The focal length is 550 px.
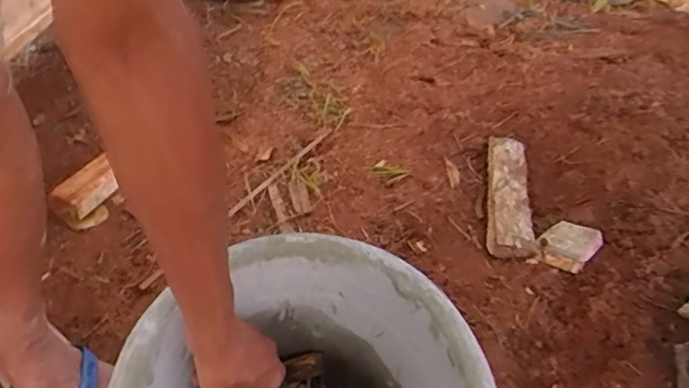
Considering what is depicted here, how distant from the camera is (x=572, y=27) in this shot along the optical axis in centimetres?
121.5

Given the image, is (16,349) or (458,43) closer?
(16,349)

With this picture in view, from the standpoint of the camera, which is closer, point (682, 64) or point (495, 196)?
point (495, 196)

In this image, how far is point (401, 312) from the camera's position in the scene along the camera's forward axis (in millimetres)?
487

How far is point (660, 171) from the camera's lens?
82.7cm

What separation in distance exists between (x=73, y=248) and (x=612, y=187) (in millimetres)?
775

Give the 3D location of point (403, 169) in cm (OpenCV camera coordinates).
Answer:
(9.4, -3.9, 90.8)

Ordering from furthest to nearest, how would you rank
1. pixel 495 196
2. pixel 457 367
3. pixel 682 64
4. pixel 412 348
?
pixel 682 64
pixel 495 196
pixel 412 348
pixel 457 367

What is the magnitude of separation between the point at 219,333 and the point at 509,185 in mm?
564

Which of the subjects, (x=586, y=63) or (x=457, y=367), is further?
(x=586, y=63)

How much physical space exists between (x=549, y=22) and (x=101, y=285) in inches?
40.98

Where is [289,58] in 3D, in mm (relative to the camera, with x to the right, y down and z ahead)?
(-118, -283, 1144)

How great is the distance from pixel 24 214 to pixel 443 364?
0.360 m

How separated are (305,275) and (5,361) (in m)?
0.331

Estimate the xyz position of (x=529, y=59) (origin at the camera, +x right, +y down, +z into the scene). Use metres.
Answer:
(0.351, -0.259, 1.104)

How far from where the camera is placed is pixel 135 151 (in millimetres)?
300

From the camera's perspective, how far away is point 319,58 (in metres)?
1.177

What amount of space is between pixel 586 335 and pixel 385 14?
0.868 metres

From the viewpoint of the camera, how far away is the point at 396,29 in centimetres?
123.8

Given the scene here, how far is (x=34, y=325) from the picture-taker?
538mm

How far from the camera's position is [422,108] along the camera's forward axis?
1035 millimetres

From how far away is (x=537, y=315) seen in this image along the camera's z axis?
26.03 inches

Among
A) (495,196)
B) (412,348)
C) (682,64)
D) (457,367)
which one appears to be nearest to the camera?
(457,367)
